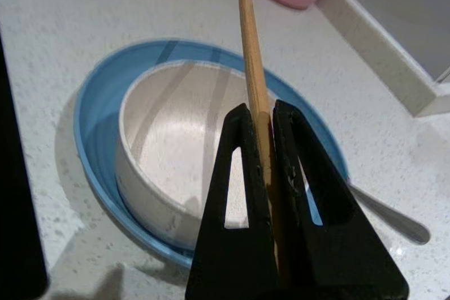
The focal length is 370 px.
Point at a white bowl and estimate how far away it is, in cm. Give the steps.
Location: (182, 97)
Endpoints: (140, 222), (199, 62)
Size in pixels = sqrt((199 - 140)**2 + (222 - 62)**2) = 171 px
Actual size ~ 10.4 cm
Depth = focal length * actual size / size in pixels = 370 * 10.4 / 171 = 22.5 cm
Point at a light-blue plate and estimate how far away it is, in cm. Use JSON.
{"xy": [106, 84], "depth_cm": 25.3}
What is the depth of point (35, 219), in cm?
19.0
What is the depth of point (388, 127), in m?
0.436
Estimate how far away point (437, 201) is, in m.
0.376
